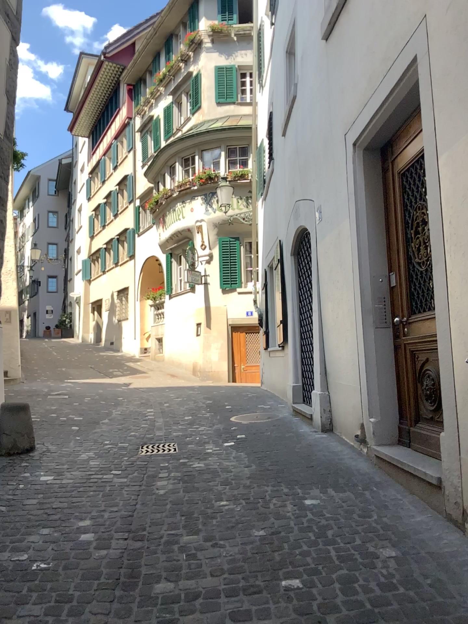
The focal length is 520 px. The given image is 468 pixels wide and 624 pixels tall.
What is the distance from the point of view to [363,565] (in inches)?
101

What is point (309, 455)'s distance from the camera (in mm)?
4633

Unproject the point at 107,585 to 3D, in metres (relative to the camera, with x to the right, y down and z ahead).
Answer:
(-0.61, 1.31, 2.49)

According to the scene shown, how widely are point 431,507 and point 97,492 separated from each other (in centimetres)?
230

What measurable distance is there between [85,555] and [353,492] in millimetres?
1818

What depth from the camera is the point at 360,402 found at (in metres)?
4.64

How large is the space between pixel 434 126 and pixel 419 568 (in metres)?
2.39

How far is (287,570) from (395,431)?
2163mm

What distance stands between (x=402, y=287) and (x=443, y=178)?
1385 millimetres

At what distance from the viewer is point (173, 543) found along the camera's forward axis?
2.93m

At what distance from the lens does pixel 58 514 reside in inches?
132

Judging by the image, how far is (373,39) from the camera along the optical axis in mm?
4062

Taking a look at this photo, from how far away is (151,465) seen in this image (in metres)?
4.52

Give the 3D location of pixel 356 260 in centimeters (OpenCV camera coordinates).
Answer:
(107, -44, 460)

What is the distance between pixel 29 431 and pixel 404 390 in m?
3.41

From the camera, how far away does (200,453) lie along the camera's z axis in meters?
4.91

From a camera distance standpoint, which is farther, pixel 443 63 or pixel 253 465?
pixel 253 465

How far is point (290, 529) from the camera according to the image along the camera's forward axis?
10.0ft

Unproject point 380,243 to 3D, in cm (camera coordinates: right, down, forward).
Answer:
(127, -58, 455)
